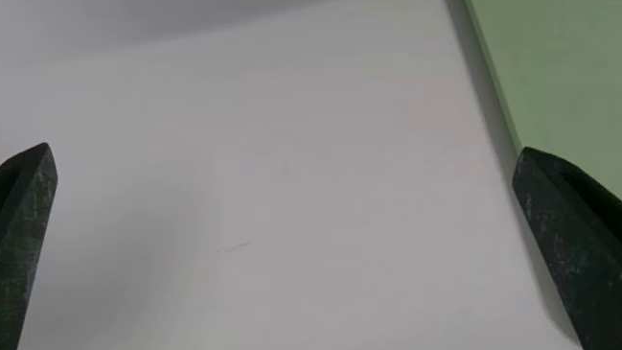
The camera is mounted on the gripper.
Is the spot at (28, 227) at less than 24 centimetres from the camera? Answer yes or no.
yes
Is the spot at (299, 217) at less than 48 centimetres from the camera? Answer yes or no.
yes
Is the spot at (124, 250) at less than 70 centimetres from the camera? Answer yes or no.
yes
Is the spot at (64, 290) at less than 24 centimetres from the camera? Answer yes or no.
no
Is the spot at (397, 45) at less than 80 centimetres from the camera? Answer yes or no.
yes
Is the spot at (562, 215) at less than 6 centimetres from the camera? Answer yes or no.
no
